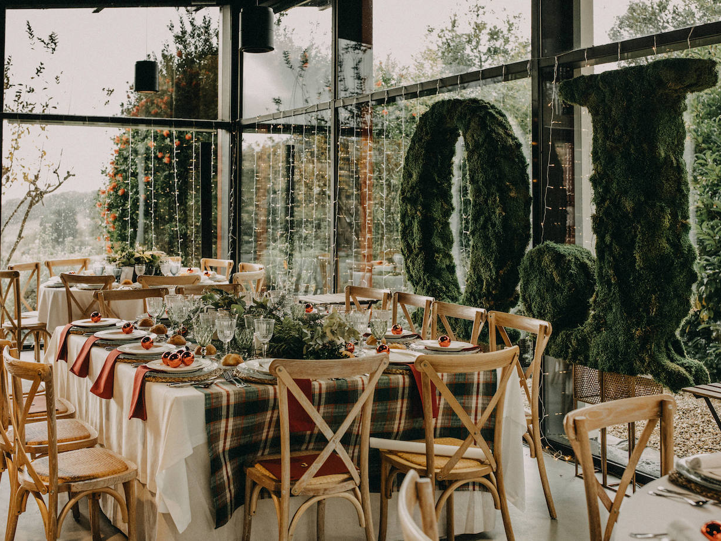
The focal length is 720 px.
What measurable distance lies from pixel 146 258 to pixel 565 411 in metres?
3.83

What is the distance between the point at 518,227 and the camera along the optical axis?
4730 mm

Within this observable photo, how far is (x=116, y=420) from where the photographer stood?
3.12m

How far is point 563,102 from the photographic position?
4.62 metres

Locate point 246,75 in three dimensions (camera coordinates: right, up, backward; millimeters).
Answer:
(-1393, 2385, -8719)

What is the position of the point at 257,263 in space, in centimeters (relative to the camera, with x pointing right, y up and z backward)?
(-121, 9, -839)

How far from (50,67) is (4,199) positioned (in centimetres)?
157

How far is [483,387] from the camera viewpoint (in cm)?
316

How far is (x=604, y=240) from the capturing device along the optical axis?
163 inches

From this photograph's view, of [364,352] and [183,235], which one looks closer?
[364,352]

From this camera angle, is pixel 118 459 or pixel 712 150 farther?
pixel 712 150

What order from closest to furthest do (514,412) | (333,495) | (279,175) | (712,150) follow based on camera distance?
(333,495)
(514,412)
(712,150)
(279,175)

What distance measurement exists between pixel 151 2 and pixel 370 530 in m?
7.38

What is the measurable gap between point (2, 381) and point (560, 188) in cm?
345

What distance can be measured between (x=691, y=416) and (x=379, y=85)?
3.72 meters

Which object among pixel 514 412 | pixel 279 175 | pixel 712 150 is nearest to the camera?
pixel 514 412

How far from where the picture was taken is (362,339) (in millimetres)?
3520

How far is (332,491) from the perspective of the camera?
104 inches

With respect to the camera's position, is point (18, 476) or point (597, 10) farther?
point (597, 10)

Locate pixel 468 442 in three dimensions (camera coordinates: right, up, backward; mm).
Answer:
(431, -686, -2860)

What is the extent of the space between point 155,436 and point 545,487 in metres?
1.93

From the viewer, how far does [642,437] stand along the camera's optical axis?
6.80ft

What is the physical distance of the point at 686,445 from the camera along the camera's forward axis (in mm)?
4076
